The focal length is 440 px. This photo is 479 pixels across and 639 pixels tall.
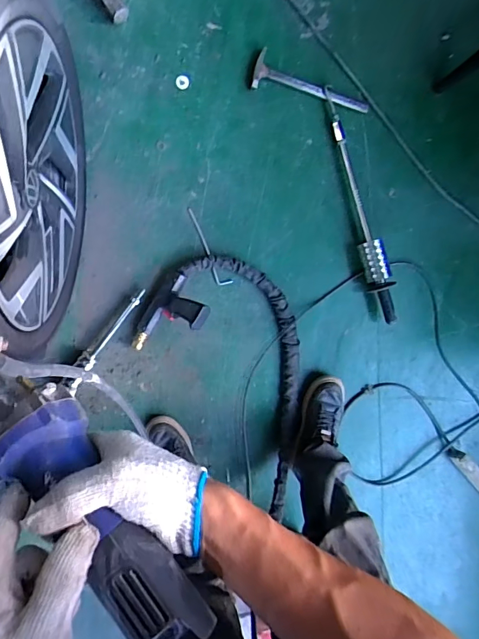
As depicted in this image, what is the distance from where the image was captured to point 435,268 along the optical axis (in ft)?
3.890

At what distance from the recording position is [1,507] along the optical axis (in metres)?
0.314

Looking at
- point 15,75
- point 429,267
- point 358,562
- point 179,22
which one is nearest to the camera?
point 15,75

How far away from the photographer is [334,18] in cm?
105.6

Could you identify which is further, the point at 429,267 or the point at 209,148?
the point at 429,267

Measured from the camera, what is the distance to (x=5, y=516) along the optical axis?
309mm

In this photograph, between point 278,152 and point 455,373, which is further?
point 455,373

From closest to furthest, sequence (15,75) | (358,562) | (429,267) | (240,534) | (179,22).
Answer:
(240,534) < (15,75) < (358,562) < (179,22) < (429,267)

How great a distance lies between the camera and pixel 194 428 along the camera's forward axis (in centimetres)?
113.4

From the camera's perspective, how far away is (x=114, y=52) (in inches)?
39.99

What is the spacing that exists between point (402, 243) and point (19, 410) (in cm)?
106.3

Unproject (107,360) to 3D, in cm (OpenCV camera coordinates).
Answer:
(-33.2, 10.4, 109.6)

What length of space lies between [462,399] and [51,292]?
1109mm

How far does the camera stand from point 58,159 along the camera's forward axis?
0.880 metres

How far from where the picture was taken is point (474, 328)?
49.25 inches

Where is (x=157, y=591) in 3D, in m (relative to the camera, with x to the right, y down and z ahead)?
(-0.059, 0.194, 0.313)

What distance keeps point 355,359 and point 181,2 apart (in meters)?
0.983

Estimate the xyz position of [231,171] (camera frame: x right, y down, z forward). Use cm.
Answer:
(-2.1, -36.6, 108.1)

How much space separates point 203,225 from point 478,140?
749mm

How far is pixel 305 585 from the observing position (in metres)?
0.307

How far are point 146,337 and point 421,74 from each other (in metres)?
0.951

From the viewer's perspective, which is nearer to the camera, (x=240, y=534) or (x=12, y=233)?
(x=240, y=534)

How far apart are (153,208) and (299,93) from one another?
0.452 metres
